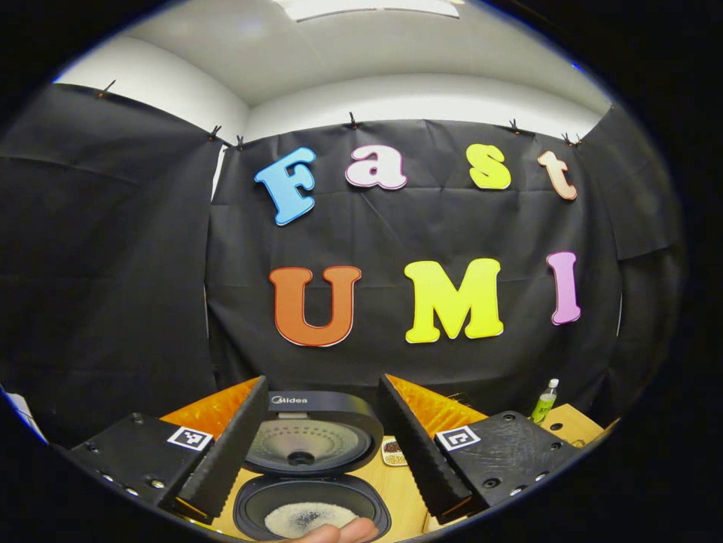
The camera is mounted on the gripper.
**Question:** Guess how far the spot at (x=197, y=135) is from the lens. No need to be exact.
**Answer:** around 69 cm

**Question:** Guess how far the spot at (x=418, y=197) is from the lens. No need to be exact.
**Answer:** around 83 cm

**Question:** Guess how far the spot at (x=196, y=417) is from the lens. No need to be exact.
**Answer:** around 7 cm

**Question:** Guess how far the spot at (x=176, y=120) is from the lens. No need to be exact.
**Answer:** around 56 cm

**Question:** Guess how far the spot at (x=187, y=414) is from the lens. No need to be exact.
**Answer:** around 7 cm

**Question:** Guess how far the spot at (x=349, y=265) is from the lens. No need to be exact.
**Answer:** around 81 cm

